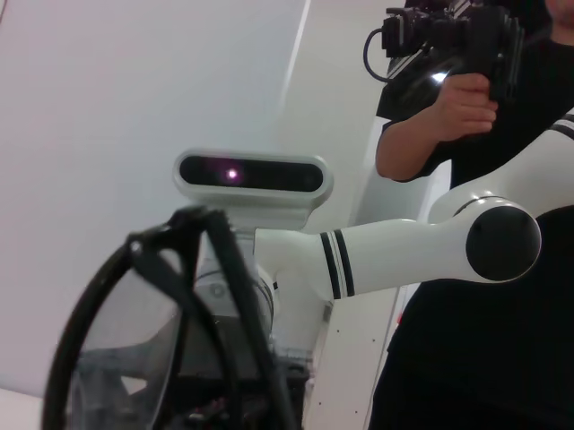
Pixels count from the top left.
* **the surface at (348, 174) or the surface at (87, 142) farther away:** surface at (348, 174)
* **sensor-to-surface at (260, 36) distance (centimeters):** 77.8
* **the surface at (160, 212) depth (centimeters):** 73.6
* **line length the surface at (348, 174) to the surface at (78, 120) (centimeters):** 119.4
